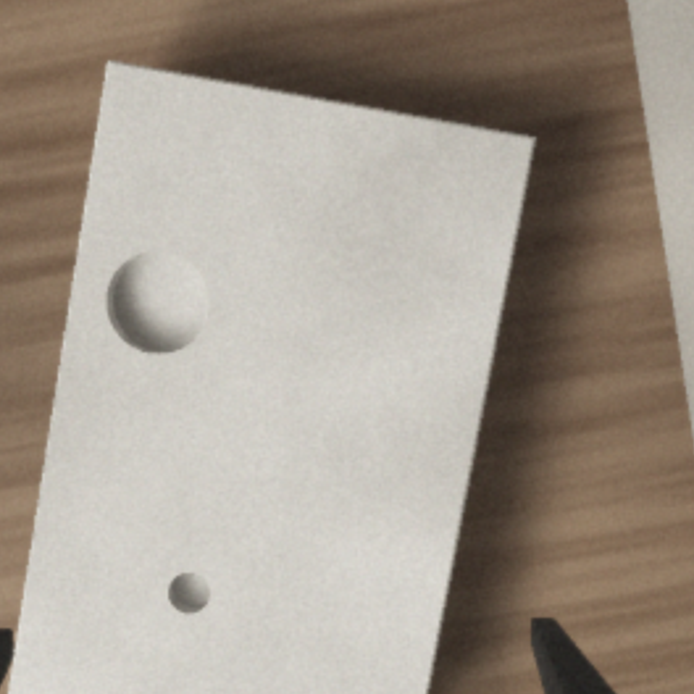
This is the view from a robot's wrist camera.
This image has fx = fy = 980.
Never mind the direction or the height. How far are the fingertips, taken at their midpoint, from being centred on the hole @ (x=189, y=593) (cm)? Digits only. 1.9
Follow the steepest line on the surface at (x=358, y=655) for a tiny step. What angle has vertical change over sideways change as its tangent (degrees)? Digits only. 0
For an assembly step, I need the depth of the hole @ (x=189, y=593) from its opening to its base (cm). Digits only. 0.3
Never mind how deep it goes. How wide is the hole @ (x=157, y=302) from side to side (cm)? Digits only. 1.6
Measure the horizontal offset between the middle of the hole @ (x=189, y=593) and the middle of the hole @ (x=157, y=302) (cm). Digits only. 4.7
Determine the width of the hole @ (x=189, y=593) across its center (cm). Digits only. 0.7
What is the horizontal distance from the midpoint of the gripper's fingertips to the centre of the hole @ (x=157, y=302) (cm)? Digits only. 4.5
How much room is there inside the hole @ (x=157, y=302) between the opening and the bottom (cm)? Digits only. 0.4
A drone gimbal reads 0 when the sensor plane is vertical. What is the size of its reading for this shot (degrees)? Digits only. 86
